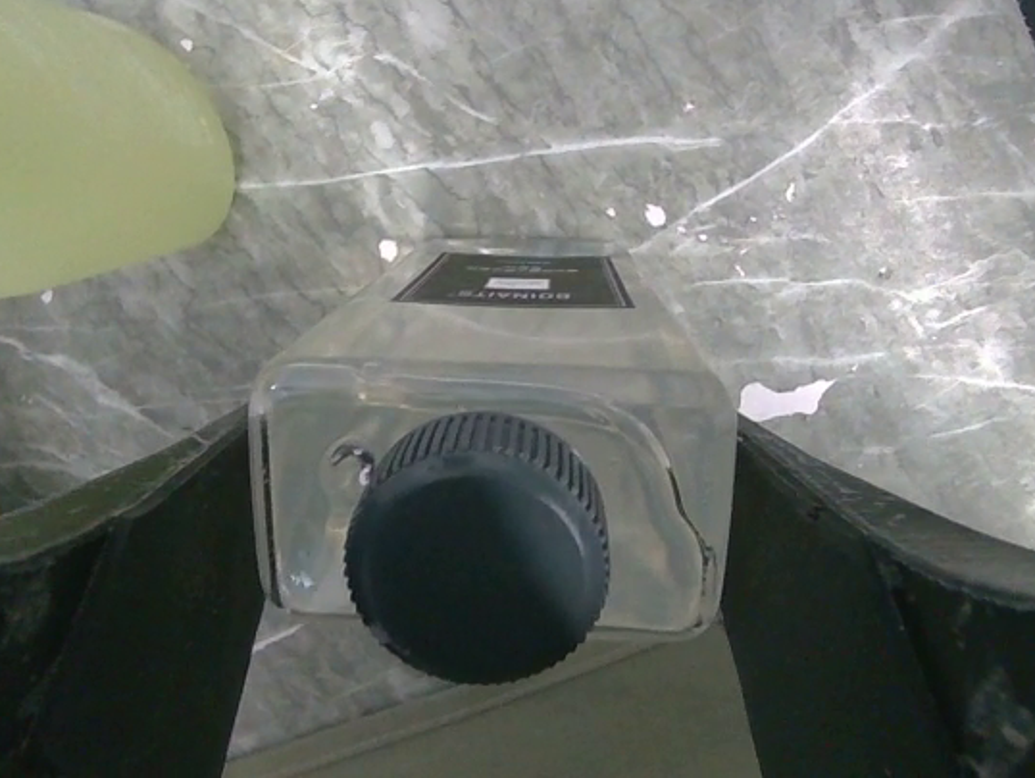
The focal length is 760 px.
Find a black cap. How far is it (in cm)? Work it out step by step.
Location: (487, 518)
Edges: (477, 413), (477, 682)
Size in pixels = 682 − 413 = 269 px
Real size ≈ 3.5 cm
Distance from the camera = focal length × real size ÷ size in pixels = 760 × 3.5 ÷ 269 = 9.9 cm
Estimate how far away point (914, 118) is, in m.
0.252
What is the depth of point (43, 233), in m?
0.169
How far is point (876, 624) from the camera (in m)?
0.077
